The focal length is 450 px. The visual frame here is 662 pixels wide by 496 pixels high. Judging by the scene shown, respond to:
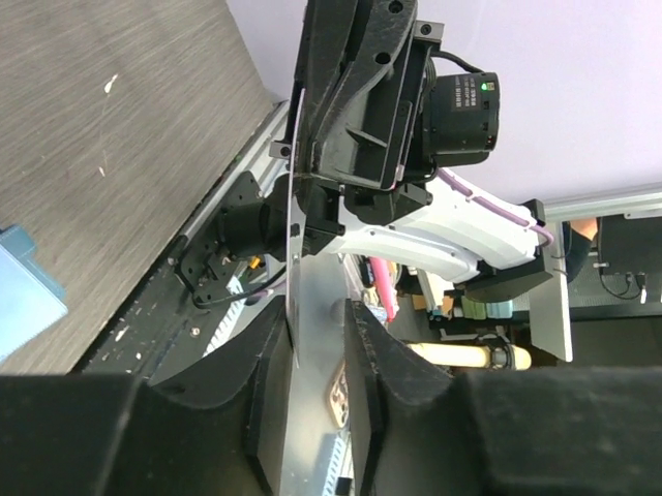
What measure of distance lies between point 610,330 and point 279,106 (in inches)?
239.86

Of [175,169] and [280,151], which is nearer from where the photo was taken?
[280,151]

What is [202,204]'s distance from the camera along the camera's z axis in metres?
0.53

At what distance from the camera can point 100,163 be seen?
1.300 feet

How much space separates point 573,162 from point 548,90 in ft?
0.45

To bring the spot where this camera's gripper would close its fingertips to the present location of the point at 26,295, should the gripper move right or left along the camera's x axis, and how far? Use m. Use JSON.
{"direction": "left", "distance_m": 0.193}

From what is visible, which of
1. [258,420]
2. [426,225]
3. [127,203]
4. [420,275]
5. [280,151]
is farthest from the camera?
[420,275]

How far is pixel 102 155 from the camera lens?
0.40 meters

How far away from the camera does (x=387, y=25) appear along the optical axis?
22.3 cm

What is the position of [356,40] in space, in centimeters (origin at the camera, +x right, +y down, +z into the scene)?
(1.3, -10.5, 22.6)

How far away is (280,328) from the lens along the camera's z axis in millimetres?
121

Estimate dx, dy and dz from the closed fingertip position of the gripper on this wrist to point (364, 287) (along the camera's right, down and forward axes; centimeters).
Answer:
(7.8, 6.8, 83.0)

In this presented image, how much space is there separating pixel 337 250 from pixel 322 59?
297 mm

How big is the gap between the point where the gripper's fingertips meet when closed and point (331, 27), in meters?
0.15

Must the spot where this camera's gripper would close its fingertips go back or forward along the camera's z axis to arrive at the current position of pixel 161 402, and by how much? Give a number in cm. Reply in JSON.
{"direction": "back", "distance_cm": 10.8}

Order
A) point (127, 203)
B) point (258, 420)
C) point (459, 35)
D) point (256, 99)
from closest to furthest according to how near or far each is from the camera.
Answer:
1. point (258, 420)
2. point (127, 203)
3. point (459, 35)
4. point (256, 99)

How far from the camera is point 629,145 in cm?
67.9

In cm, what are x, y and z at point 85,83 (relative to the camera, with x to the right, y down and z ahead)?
(-21.9, -14.7, 39.2)

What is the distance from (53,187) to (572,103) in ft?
2.19

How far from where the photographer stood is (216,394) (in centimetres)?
7.0

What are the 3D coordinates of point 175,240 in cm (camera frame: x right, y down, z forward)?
(-16.8, -0.8, 48.0)

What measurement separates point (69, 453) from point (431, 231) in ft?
1.49

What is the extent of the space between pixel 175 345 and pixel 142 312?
0.169ft

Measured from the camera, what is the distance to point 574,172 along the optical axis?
72.6cm

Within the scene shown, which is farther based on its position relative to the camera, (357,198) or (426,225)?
(426,225)

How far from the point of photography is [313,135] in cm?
18.0

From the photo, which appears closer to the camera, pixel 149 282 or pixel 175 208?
pixel 149 282
